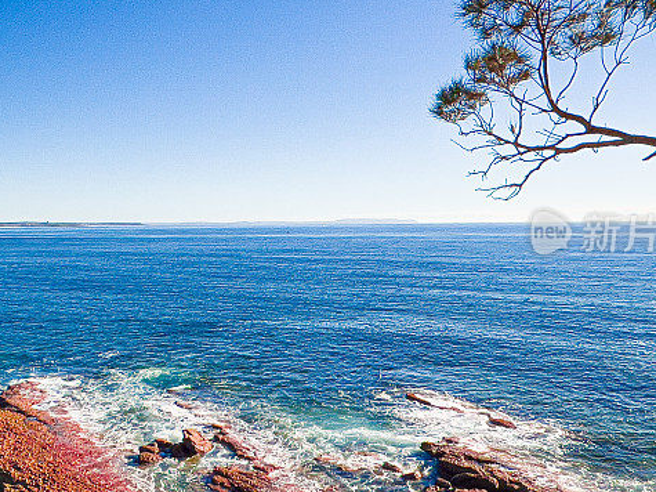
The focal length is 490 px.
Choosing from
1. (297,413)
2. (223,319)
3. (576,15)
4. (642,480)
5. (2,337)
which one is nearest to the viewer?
(576,15)

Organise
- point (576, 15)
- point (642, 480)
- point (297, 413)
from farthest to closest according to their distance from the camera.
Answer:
point (297, 413) → point (642, 480) → point (576, 15)

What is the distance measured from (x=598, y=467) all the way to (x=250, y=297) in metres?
43.5

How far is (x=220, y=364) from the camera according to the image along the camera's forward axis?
35210mm

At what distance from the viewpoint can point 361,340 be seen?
42.2 meters

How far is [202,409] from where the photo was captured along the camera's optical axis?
2728 cm

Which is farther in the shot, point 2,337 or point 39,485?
point 2,337

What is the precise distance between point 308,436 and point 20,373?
21015 mm

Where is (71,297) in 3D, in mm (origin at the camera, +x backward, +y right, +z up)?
(-58626, -32388, -6594)

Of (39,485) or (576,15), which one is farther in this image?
(39,485)

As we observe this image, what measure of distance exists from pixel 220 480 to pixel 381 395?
12.7 metres

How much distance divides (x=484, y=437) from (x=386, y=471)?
20.1ft

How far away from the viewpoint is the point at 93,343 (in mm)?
39391

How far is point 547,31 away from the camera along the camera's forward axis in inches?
384

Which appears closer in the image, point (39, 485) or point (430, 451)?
point (39, 485)

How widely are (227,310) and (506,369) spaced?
2917 cm

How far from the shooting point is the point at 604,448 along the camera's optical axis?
24499mm

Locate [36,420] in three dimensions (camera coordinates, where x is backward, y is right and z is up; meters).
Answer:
(-24.23, -15.17, -9.09)

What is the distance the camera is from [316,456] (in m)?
22.9

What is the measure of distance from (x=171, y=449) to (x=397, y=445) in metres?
10.7

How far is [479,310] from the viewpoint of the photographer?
54874mm

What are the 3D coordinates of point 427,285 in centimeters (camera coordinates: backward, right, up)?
(-7231, 1387, -574)

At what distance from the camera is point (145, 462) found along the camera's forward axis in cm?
2143
